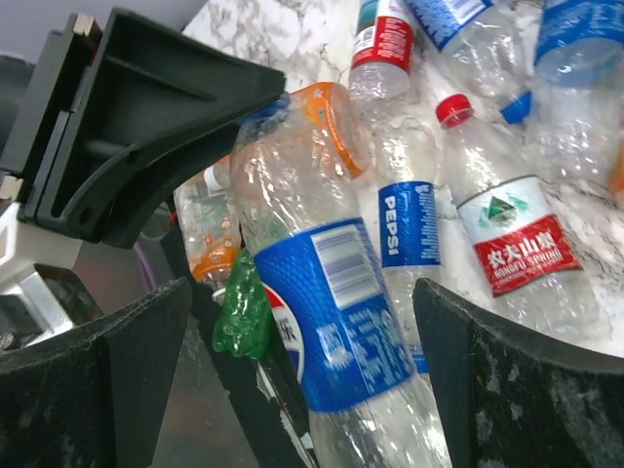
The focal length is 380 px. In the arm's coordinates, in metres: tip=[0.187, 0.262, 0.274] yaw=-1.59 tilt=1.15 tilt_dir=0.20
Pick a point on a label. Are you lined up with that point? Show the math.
Label: pixel (334, 316)
Spot straight below the gripper: (317, 289)
Offset right in the image: about 0.006 m
Offset up in the image: about -0.011 m
Image right, in the arm's axes = (cos(yaw), sin(yaw)) = (cos(-1.59), sin(-1.59)) = (-0.019, -1.000)
Image up, in the arm's axes = (-sin(yaw), cos(yaw)) = (1.000, -0.019)
Move = offset right * image right + offset up * image up = 0.006 * (-0.019, -1.000) + (-0.011) * (1.000, -0.019) = (-0.011, -0.006) m
Goal = tip + move = (0.187, 0.262) + (-0.011, -0.006) = (0.176, 0.256) m
Distance to move = sqrt((-0.011)^2 + (-0.006)^2) = 0.013 m
Lined up (within 0.02 m)? 0.013 < 0.02, so yes
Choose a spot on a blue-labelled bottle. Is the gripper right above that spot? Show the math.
Blue-labelled bottle: pixel (406, 161)
Spot straight below the gripper: (317, 289)
Offset right in the image: about 0.000 m
Offset up in the image: about 0.133 m
Image right, in the arm's axes = (cos(yaw), sin(yaw)) = (cos(-1.59), sin(-1.59)) = (-0.019, -1.000)
Image up, in the arm's axes = (-sin(yaw), cos(yaw)) = (1.000, -0.019)
Move = offset right * image right + offset up * image up = 0.000 * (-0.019, -1.000) + 0.133 * (1.000, -0.019) = (0.133, -0.003) m
Goal = tip + move = (0.187, 0.262) + (0.133, -0.003) = (0.320, 0.259) m
Distance to move = sqrt(0.133^2 + (-0.003)^2) = 0.133 m
Lined up (within 0.02 m)? 0.133 >= 0.02, so no
